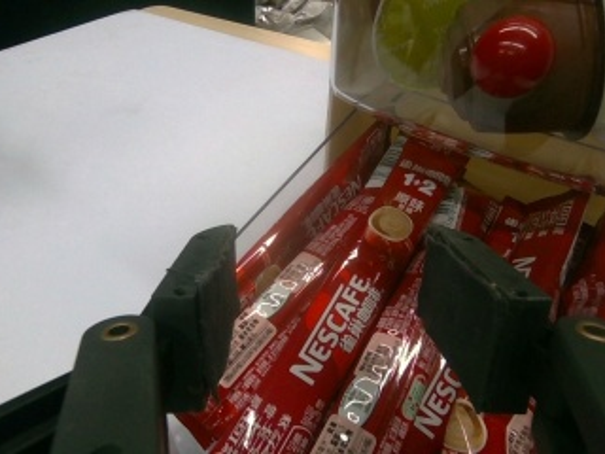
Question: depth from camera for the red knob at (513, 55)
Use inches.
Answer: About 3.6 inches from the camera.

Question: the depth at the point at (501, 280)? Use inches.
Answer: Approximately 2.9 inches.

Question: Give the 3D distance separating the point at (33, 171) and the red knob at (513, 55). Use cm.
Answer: I get 30.5 centimeters.

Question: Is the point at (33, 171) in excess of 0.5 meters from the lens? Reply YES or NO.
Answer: NO

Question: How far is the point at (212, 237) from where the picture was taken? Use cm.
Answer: I'd estimate 9.1 centimeters.

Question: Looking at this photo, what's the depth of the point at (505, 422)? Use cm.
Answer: Roughly 10.8 centimeters.

